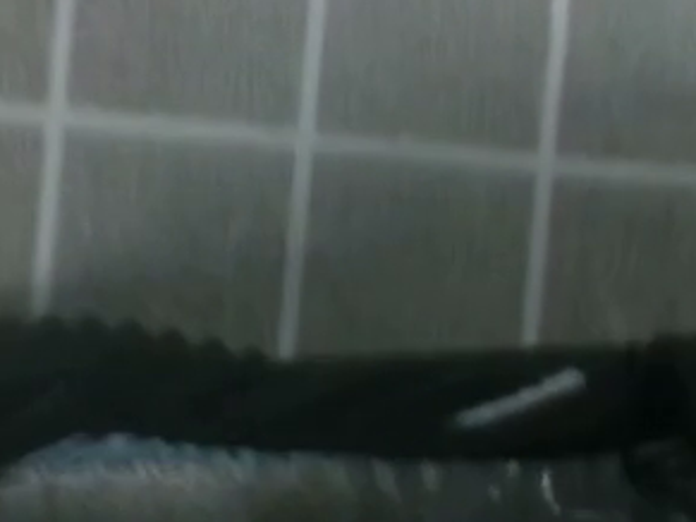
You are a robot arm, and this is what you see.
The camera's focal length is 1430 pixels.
Operator: Report the depth value at point (501, 484).
a. 11.6 centimeters
b. 22.3 centimeters
Robot: b. 22.3 centimeters
Operator: I'd like the distance from the camera to point (654, 144).
a. 23.8 centimeters
b. 34.6 centimeters
Robot: a. 23.8 centimeters
Operator: How far into the scene is point (80, 159), counting from the camera?
a. 42.1 centimeters
b. 11.9 centimeters
c. 22.4 centimeters
Robot: c. 22.4 centimeters
Operator: Report the depth value at point (522, 245).
a. 23.4 centimeters
b. 14.3 centimeters
Robot: a. 23.4 centimeters
Operator: Can you tell how far point (513, 178) is from the camera?
a. 48.3 centimeters
b. 11.4 centimeters
c. 23.4 centimeters
Robot: c. 23.4 centimeters
Operator: What's the depth of point (304, 147) in this frame?
a. 11.4 centimeters
b. 8.1 centimeters
c. 22.9 centimeters
d. 16.2 centimeters
Robot: c. 22.9 centimeters
